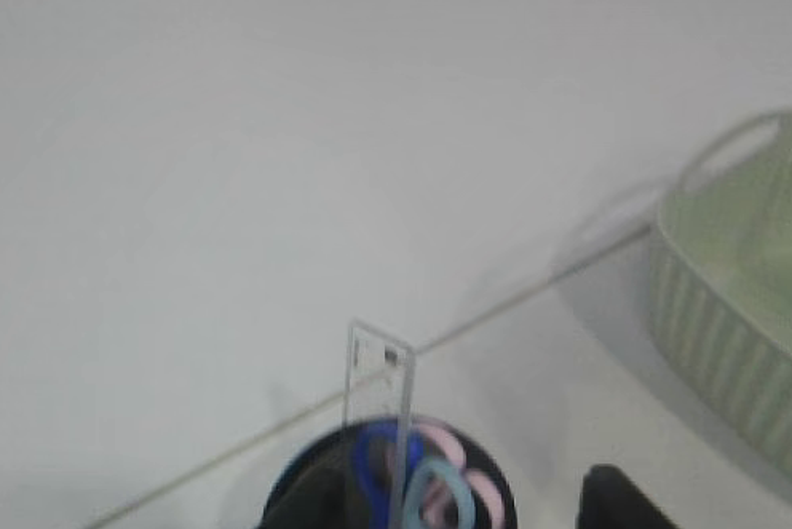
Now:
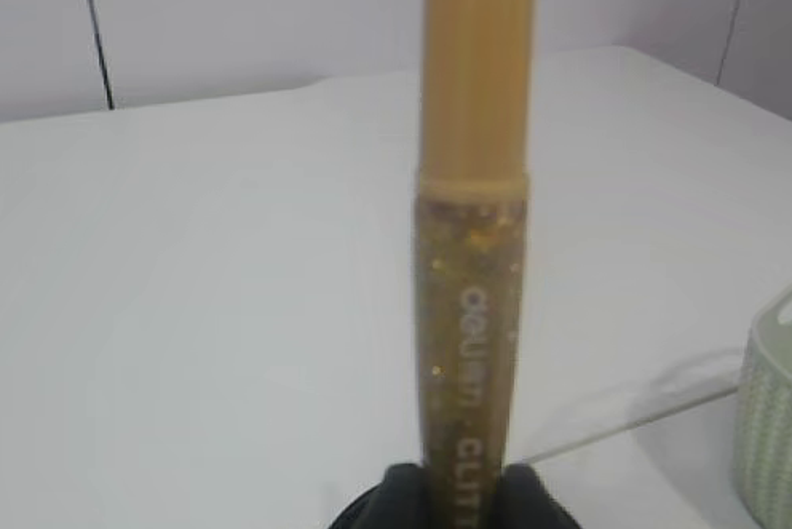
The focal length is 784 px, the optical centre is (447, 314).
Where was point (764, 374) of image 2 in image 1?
[668, 255]
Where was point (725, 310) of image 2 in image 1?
[649, 133]
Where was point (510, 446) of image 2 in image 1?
[443, 316]
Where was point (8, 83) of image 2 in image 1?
out of view
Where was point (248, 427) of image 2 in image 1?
[191, 326]
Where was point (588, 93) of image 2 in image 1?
out of view
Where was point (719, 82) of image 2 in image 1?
out of view
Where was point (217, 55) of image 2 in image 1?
out of view
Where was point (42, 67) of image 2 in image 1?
out of view
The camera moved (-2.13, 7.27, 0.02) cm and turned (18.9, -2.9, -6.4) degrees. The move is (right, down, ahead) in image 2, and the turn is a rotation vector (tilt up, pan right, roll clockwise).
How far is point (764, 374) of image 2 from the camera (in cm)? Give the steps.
Same point in image 1: (668, 255)
Lens distortion: small
Without the rotation = (668, 255) rotated by (-18.9, 2.9, 6.4) degrees = (711, 548)
Parallax in y = 548 − 374 = 174 px
Pixels from centre = 548 − 314 = 234 px
Depth = (focal length × move down − pixels from centre × move ahead) / parallax = (784 × 7.27 − 234 × 0.02) / 174 = (5699.68 − 4.68) / 174 = 5695 / 174 = 32.7 cm
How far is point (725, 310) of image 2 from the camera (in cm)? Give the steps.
Same point in image 1: (649, 133)
Lens distortion: small
Without the rotation = (649, 133) rotated by (-18.9, 2.9, 6.4) degrees = (693, 420)
Parallax in y = 420 − 310 = 110 px
Pixels from centre = 420 − 314 = 106 px
Depth = (focal length × move down − pixels from centre × move ahead) / parallax = (784 × 7.27 − 106 × 0.02) / 110 = (5699.68 − 2.12) / 110 = 5697.56 / 110 = 51.8 cm
